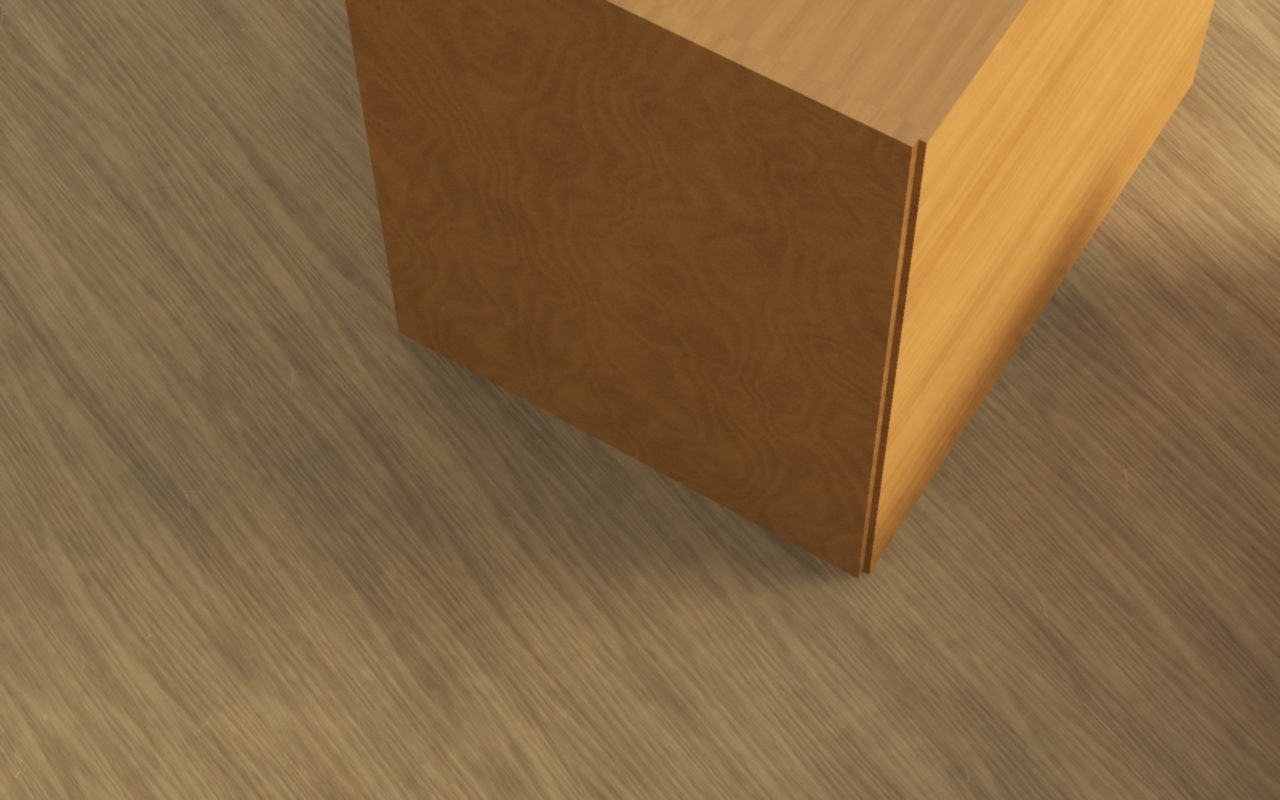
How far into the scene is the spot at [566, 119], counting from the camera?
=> 109 cm
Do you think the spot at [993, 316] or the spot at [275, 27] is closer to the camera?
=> the spot at [993, 316]
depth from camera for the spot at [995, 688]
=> 122 cm
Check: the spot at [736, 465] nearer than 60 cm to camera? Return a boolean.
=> false
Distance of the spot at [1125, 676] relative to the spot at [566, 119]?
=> 38 cm
